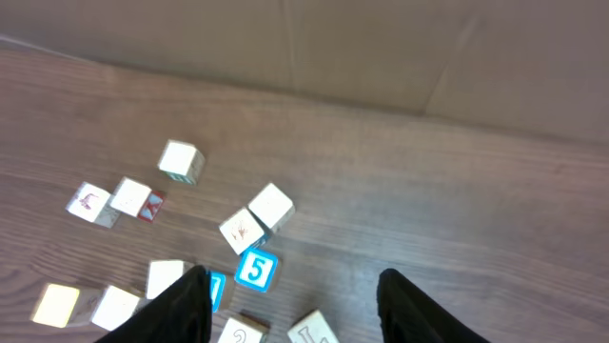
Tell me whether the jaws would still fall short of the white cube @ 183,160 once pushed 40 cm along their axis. no
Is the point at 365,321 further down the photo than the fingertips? yes
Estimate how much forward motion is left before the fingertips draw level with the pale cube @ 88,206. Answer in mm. around 181 mm
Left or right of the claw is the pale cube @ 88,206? left
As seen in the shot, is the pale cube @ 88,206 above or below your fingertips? above
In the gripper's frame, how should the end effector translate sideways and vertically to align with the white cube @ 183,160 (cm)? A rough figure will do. left 12 cm / down 5 cm
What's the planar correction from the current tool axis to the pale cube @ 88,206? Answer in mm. left 207 mm / down 83 mm
